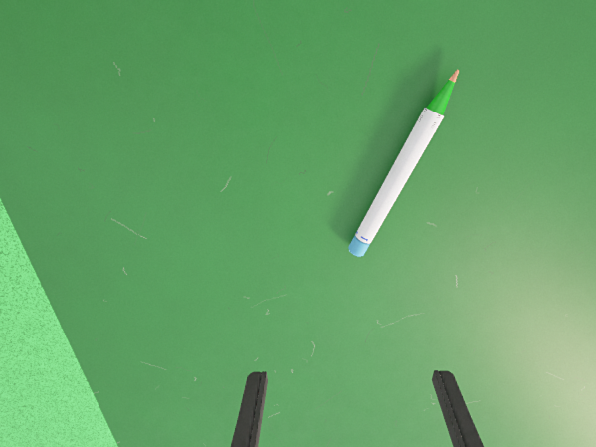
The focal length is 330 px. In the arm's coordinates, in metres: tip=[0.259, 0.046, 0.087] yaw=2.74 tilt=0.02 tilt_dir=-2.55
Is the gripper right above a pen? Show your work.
Pen: at (402, 168)
Spot straight below the gripper: (336, 245)
Error right in the picture: about 0.033 m
Error up in the picture: about 0.052 m
Picture right, in the arm's axes = (cos(yaw), sin(yaw)) = (cos(2.74), sin(2.74)) = (-0.920, 0.391)
Picture up, in the arm's axes = (-sin(yaw), cos(yaw)) = (-0.391, -0.920)
Move = error right * picture right + error up * picture up = 0.033 * (-0.920, 0.391) + 0.052 * (-0.391, -0.920) = (-0.051, -0.035) m
New position = tip + move = (0.259, 0.046) + (-0.051, -0.035) = (0.208, 0.011) m
Length of the move = sqrt((-0.051)^2 + (-0.035)^2) = 0.062 m
Lined up (within 0.02 m)? 0.062 >= 0.02, so no
